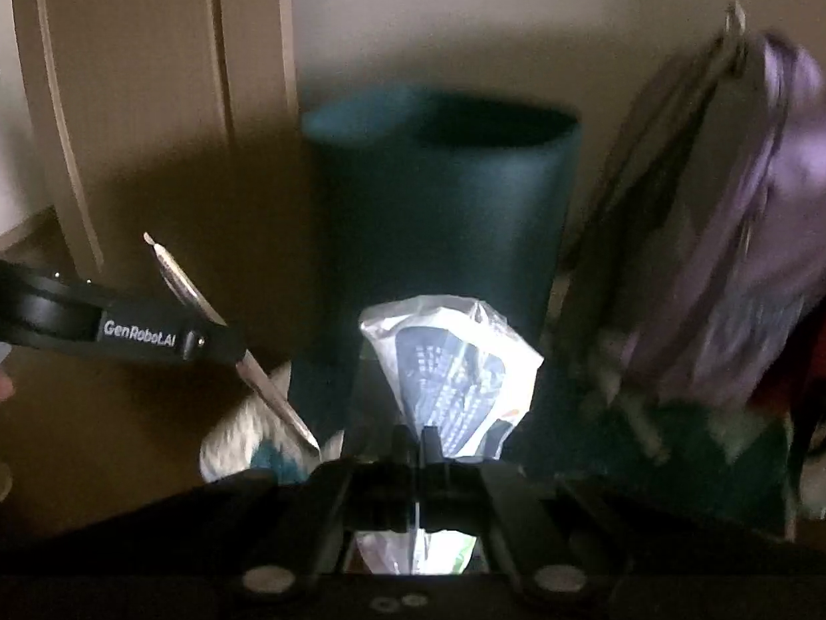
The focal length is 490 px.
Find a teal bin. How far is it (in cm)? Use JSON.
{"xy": [447, 193], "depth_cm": 32.8}
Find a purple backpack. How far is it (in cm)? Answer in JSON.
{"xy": [717, 235], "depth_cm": 36.8}
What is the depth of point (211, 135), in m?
0.823
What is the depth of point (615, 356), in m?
0.458
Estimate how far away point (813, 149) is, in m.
0.295
